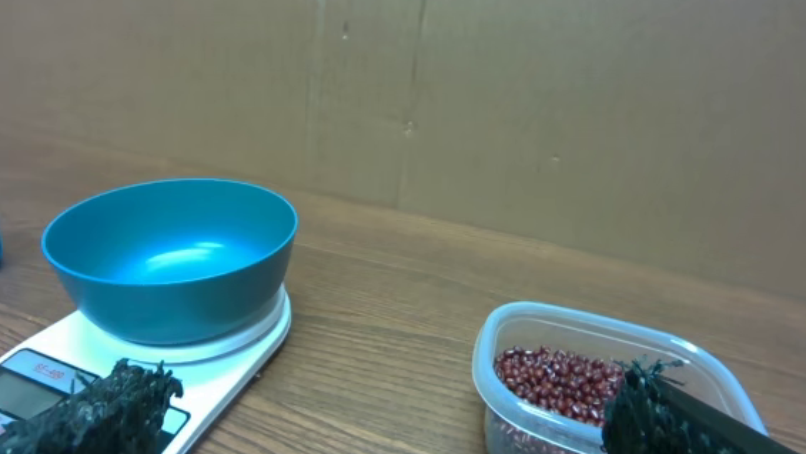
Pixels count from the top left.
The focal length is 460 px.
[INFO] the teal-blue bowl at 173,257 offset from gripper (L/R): 18.9 cm to the left.
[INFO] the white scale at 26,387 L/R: Left.
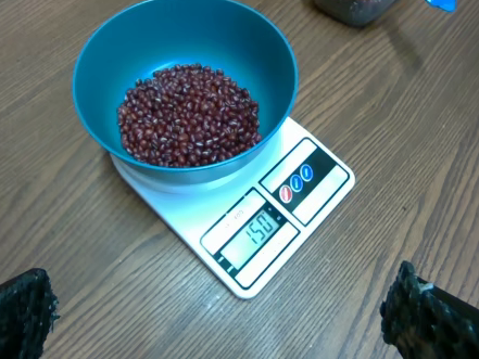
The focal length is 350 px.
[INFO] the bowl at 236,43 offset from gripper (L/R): 0.9 cm to the right.
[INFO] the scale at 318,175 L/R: Right.
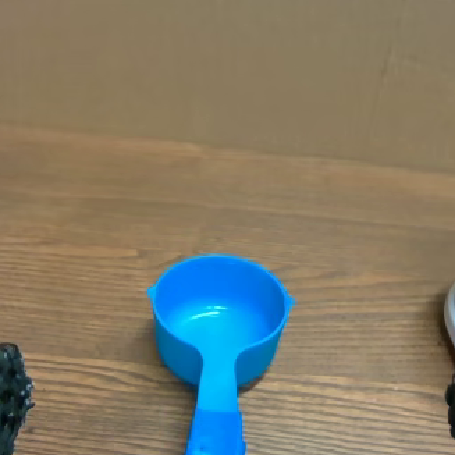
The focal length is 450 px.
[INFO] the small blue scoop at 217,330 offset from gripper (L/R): 2.2 cm to the left.
